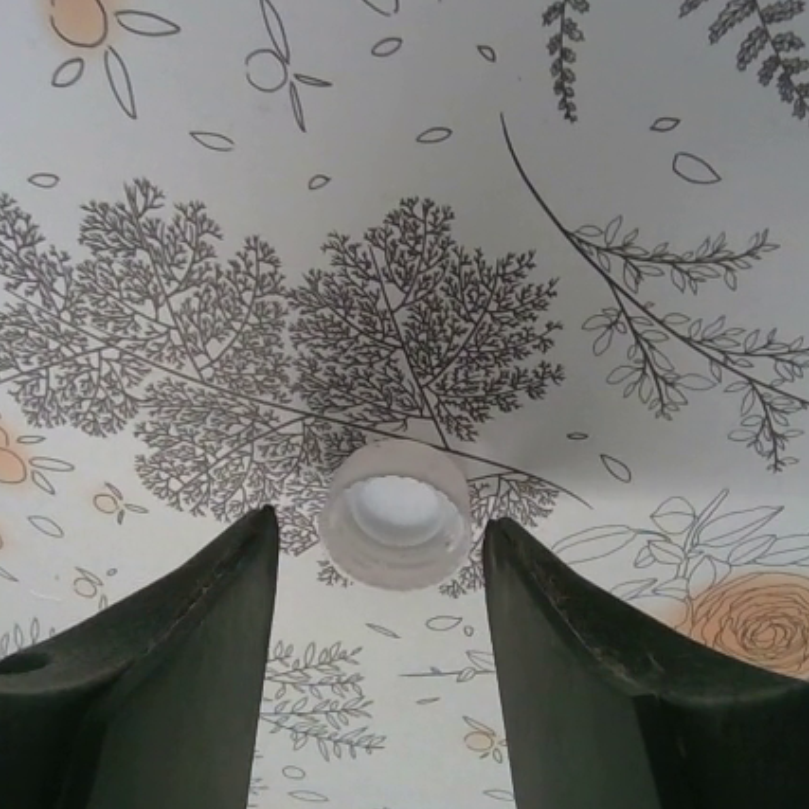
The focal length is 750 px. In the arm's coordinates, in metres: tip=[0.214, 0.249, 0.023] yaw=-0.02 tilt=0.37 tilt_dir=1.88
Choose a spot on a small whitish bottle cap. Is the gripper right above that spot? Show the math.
Small whitish bottle cap: at (395, 529)
Where the gripper would land: (382, 515)
Gap right in the image ≈ 0.002 m
Gap up in the image ≈ -0.003 m
Image right, in the arm's axes = (cos(yaw), sin(yaw)) = (cos(-0.02), sin(-0.02)) = (1.000, -0.020)
Image up, in the arm's axes = (-sin(yaw), cos(yaw)) = (0.020, 1.000)
Move = gap right × image right + gap up × image up = 0.002 × (1.000, -0.020) + (-0.003) × (0.020, 1.000) = (0.002, -0.003) m
Goal = tip + move = (0.214, 0.249) + (0.002, -0.003) = (0.216, 0.246) m
Length of the move = √(0.002² + (-0.003)²) = 0.004 m
Lined up (within 0.02 m)? 0.004 < 0.02, so yes
